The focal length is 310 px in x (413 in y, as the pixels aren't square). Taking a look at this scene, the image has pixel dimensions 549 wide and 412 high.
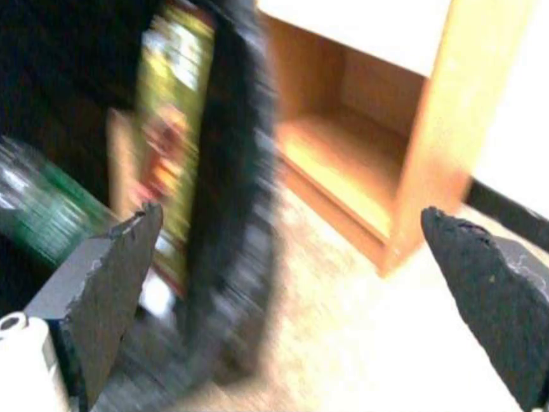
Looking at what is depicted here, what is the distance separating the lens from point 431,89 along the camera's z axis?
41.4 centimetres

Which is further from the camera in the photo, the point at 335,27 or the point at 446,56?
the point at 335,27

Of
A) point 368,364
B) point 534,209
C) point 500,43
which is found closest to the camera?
point 368,364

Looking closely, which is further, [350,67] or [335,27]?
[350,67]

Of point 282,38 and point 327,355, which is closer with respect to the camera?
point 327,355

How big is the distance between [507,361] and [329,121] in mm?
775

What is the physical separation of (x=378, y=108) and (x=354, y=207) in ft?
1.128

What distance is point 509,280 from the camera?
83 millimetres

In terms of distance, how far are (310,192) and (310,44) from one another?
29.3 cm

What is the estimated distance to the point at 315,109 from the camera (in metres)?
0.857

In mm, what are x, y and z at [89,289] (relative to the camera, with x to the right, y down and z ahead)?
(-44, 15, 71)

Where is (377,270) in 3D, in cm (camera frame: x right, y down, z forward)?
(19.1, 9.0, 57.4)

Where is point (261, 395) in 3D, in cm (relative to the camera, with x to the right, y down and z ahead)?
(-1.8, 19.2, 41.1)

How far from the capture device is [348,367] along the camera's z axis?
1.463ft

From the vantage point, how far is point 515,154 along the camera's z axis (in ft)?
2.086

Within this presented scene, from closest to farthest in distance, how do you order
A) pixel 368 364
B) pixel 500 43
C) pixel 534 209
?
pixel 368 364, pixel 500 43, pixel 534 209

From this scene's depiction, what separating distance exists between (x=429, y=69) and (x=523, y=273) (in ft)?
1.258

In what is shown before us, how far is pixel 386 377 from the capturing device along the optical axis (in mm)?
439

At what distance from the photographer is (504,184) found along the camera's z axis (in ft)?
2.179

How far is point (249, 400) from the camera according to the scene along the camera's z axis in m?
0.406

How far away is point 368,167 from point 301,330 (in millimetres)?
329

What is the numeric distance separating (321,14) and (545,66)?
41.5 centimetres

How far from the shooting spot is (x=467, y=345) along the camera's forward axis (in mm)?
481
